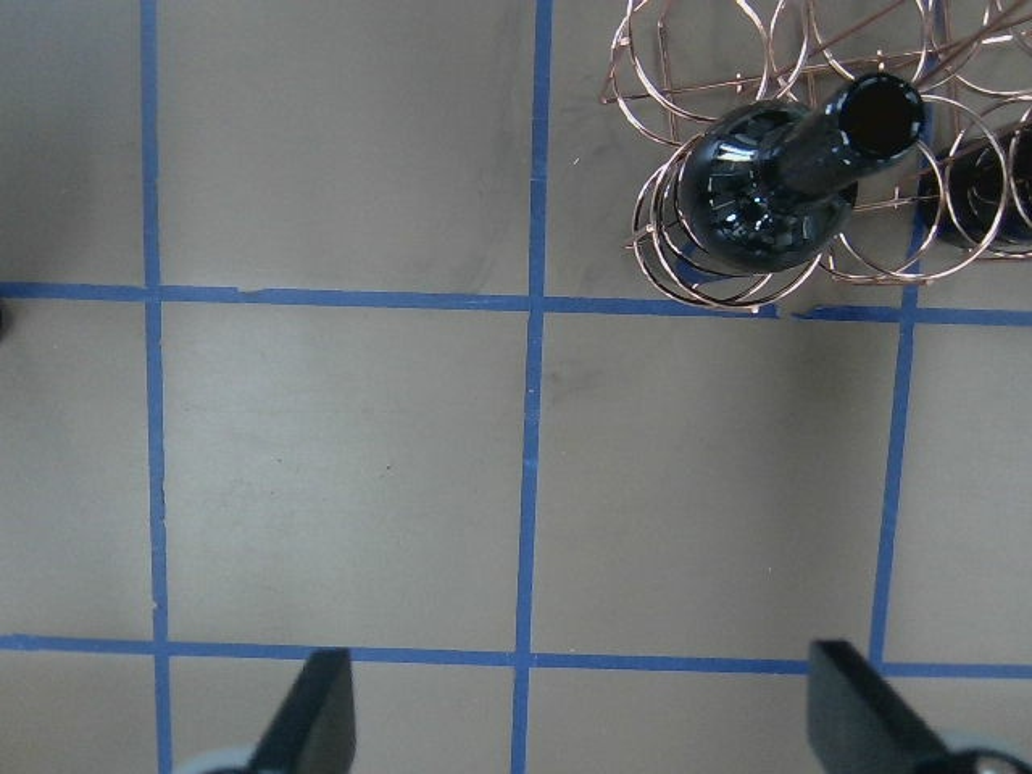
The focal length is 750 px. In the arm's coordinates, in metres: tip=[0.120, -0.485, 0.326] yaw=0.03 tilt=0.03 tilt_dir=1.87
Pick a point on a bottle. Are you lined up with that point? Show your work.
Bottle: at (768, 178)
Going straight down, the gripper lands at: (544, 444)
Error right in the picture ≈ 0.084 m
Error up in the picture ≈ 0.129 m
Picture right, in the arm's axes = (cos(yaw), sin(yaw)) = (cos(0.03), sin(0.03)) = (1.000, 0.030)
Picture up, in the arm's axes = (-sin(yaw), cos(yaw)) = (-0.030, 1.000)
Move = error right × picture right + error up × picture up = 0.084 × (1.000, 0.030) + 0.129 × (-0.030, 1.000) = (0.080, 0.132) m
Goal = tip + move = (0.120, -0.485) + (0.080, 0.132) = (0.200, -0.353) m
Length of the move = √(0.080² + 0.132²) = 0.154 m
Lined up (within 0.02 m)? 0.154 ≥ 0.02, so no
